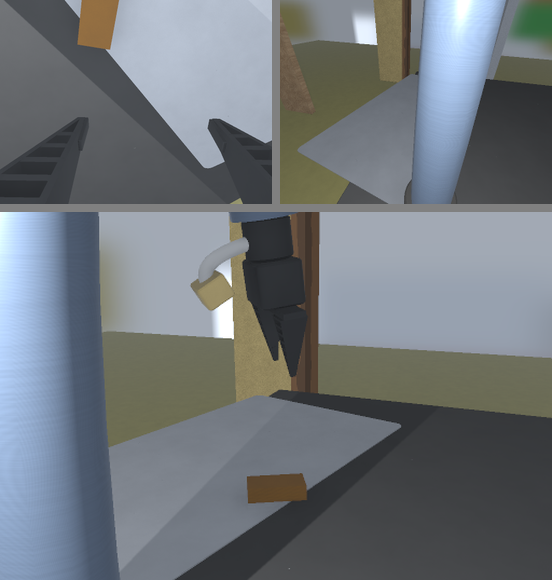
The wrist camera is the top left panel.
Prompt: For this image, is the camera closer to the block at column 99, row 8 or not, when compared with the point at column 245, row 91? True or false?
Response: True

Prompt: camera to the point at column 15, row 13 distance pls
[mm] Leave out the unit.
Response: 194

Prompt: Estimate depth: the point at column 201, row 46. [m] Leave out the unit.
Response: 0.235

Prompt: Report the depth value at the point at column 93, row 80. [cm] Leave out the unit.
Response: 24.8

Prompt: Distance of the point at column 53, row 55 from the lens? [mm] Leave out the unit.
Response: 223

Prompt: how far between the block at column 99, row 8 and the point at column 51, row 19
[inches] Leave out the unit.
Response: 2.1

